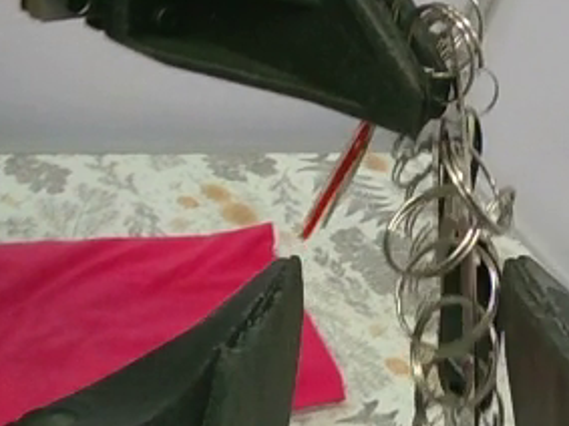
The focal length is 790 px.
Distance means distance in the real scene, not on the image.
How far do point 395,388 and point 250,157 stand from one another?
348 millimetres

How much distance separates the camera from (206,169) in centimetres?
87.9

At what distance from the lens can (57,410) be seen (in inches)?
3.33

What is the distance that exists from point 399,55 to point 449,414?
0.255ft

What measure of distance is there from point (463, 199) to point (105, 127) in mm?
801

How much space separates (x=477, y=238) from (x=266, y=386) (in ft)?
0.195

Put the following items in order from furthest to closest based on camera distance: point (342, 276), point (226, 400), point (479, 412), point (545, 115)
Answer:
point (545, 115) > point (342, 276) > point (479, 412) > point (226, 400)

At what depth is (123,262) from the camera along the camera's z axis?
0.709 metres

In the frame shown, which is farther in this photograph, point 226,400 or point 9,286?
point 9,286

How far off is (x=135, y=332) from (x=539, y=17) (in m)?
0.617

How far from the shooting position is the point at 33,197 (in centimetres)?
76.6

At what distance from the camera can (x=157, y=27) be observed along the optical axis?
0.661ft

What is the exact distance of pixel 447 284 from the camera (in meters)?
0.160

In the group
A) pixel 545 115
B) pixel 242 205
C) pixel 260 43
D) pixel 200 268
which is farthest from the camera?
pixel 545 115

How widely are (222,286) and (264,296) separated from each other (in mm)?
597

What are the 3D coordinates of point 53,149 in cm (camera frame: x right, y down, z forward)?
(-25.1, -7.1, 91.2)

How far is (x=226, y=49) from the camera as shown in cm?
19.9

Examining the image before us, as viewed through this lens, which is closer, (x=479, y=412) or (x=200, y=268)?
(x=479, y=412)

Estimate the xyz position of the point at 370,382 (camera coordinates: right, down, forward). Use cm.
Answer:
(7.6, 14.6, 68.4)

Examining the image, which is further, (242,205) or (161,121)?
(161,121)

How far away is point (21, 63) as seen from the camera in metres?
0.835

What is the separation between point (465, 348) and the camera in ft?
0.499

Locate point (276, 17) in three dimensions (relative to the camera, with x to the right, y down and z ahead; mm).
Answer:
(-2, -46, 186)
